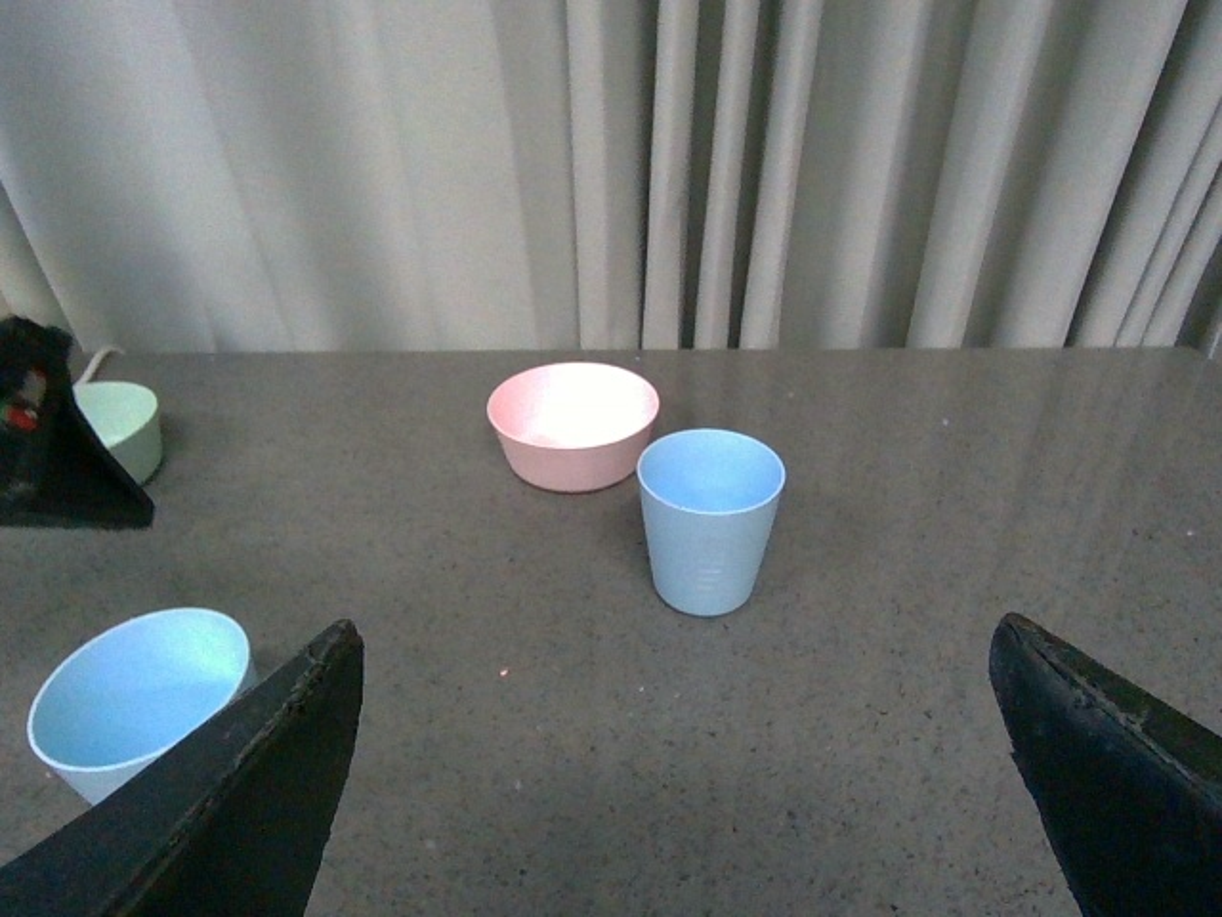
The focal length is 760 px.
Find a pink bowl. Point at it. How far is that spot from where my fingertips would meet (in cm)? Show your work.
Where the fingertips would meet: at (671, 638), depth ≈ 10.0 cm
Pink bowl: at (571, 419), depth ≈ 58.9 cm
Forward = object depth - fingertip depth = 58.9 - 10.0 = 48.9 cm
Right of the fingertips ≈ -3.8 cm
Down from the fingertips ≈ -6.0 cm
Total distance = √(forward² + right² + down²) = √(48.9² + (-3.8)² + (-6.0)²) = 49.4 cm
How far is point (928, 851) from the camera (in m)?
0.309
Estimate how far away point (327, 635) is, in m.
0.093
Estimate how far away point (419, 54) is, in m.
0.570
